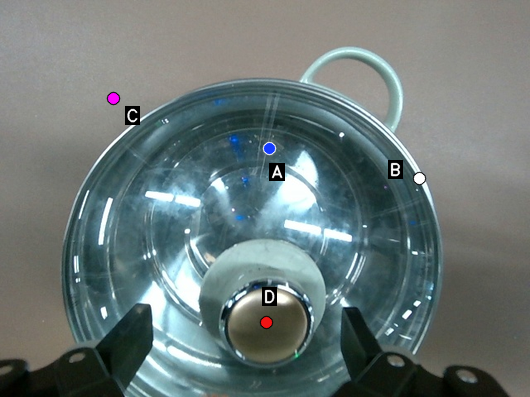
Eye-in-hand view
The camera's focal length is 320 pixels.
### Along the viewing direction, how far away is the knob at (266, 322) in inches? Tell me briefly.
Around 5.6 inches.

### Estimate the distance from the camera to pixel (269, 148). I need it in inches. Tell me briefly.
About 9.3 inches.

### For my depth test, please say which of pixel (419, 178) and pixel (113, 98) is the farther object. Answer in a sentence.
It would be pixel (113, 98).

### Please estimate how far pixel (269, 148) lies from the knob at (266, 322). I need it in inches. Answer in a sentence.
The distance is about 5.2 inches.

